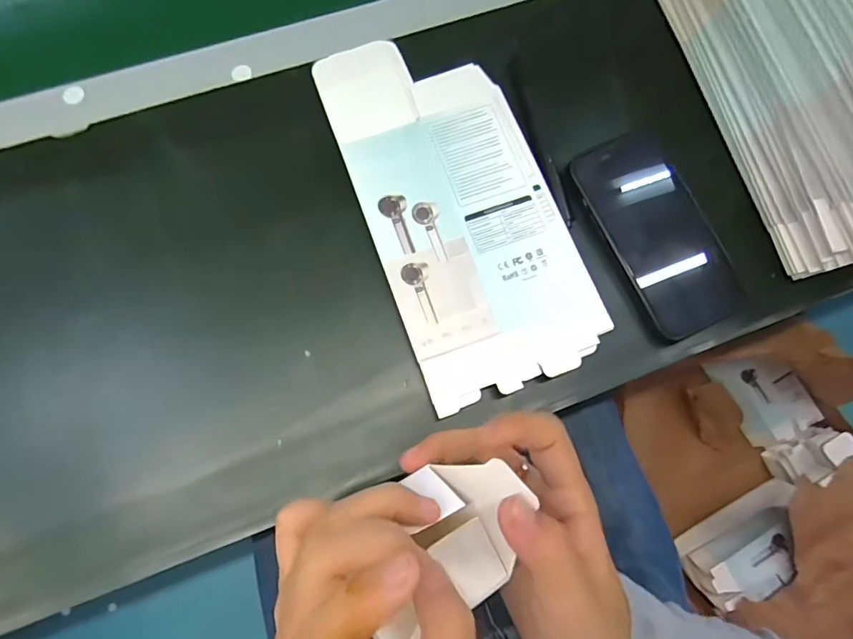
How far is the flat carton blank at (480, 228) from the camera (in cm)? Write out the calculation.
Edge pixels: (380, 40), (512, 393)
True size across the view ≈ 25.9 cm
Size in the image = √((512 - 380)² + (393 - 40)²) = 377 px
Focal length ≈ 510 px
Depth = focal length × true size / size in the image = 510 × 25.9 / 377 = 35.0 cm
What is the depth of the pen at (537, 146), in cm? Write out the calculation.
Edge pixels: (508, 61), (569, 228)
True size across the view ≈ 13.1 cm
Size in the image = √((569 - 508)² + (228 - 61)²) = 178 px
Depth = focal length × true size / size in the image = 510 × 13.1 / 178 = 37.5 cm
